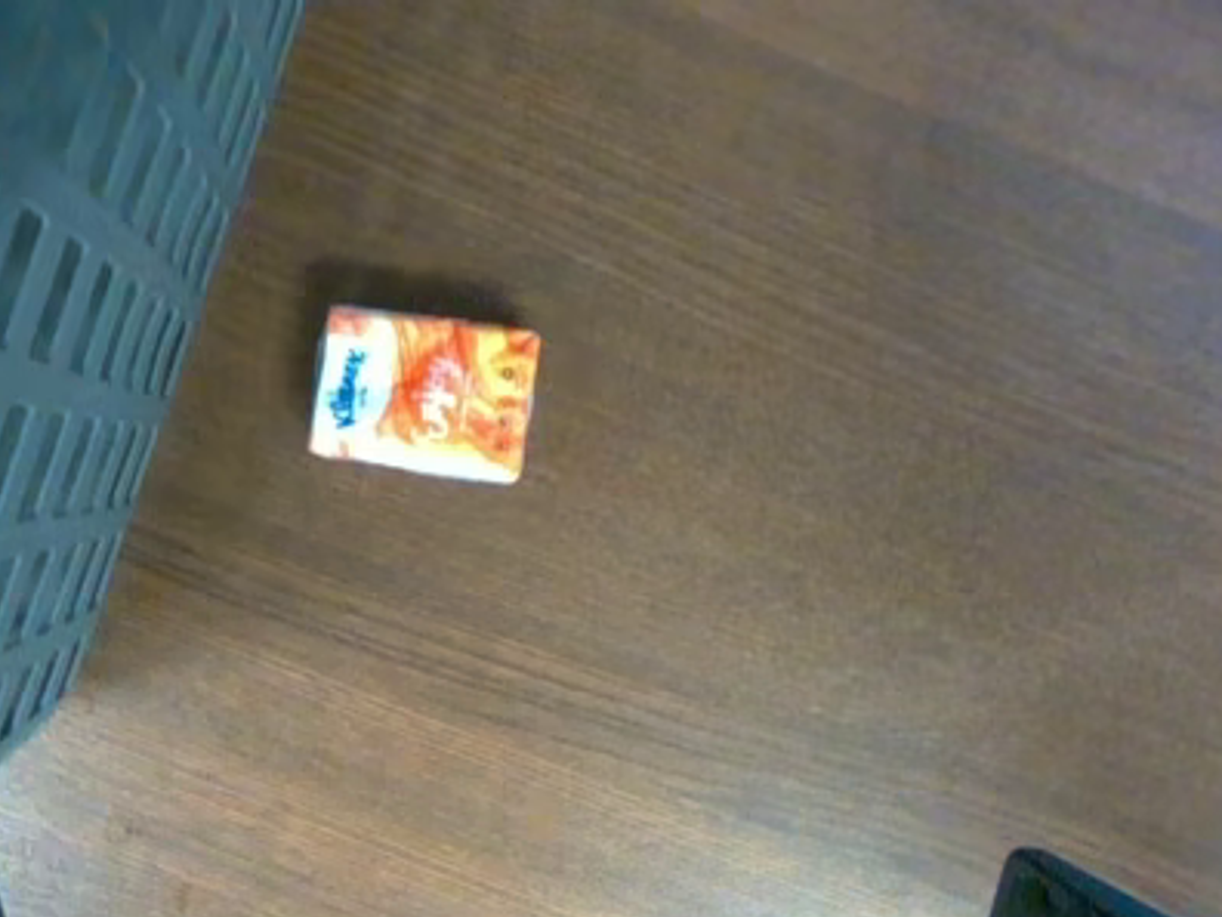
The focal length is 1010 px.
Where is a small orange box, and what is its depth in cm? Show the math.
Position in the image: (424, 375)
Edges: (323, 381), (528, 409)
Size in the image = √((528 - 323)² + (409 - 381)²) = 207 px
Real size ≈ 7.2 cm
Distance from the camera = focal length × real size / size in the image = 1010 × 7.2 / 207 = 35.1 cm
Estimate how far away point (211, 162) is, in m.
0.287
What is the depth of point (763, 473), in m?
0.379
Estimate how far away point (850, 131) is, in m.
0.373
